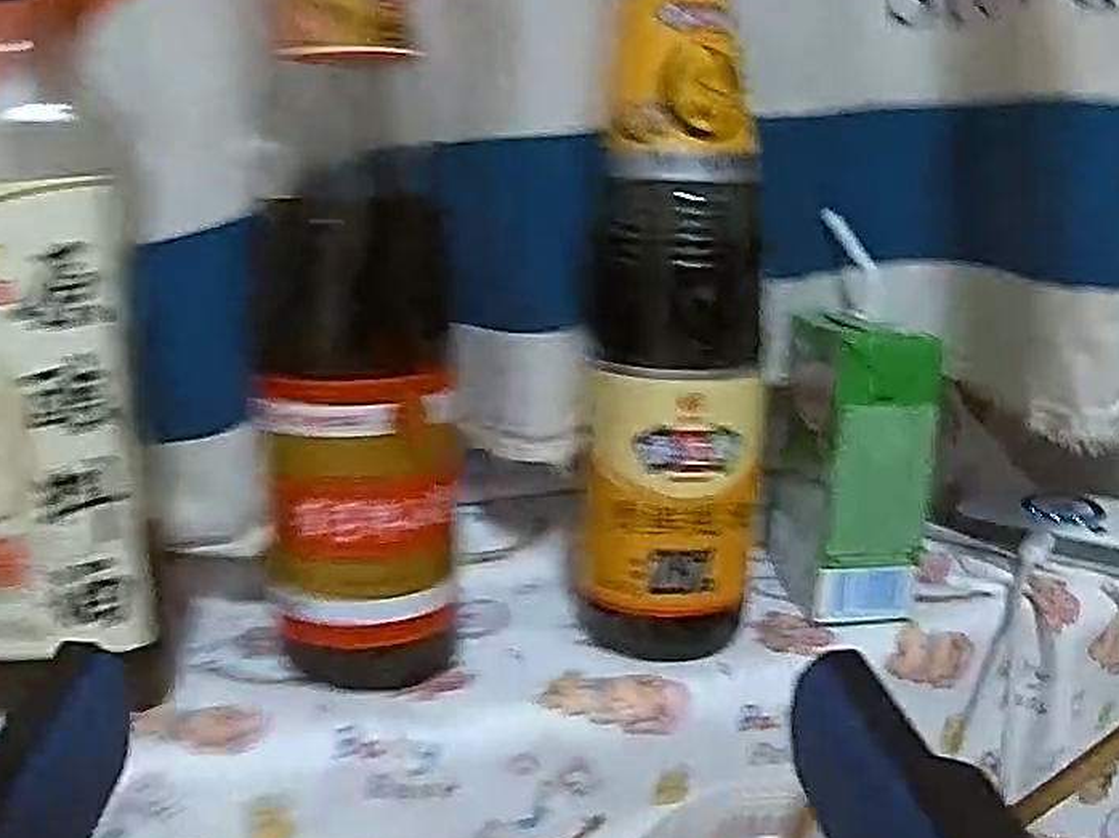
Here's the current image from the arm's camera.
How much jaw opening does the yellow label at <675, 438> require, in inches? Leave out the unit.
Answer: 2.2
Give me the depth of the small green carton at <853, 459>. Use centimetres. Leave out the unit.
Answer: 32.2
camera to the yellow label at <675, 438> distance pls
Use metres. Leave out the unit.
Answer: 0.301
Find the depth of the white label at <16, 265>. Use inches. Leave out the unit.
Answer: 9.8
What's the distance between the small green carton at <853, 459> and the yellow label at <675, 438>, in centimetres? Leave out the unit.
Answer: 7.4
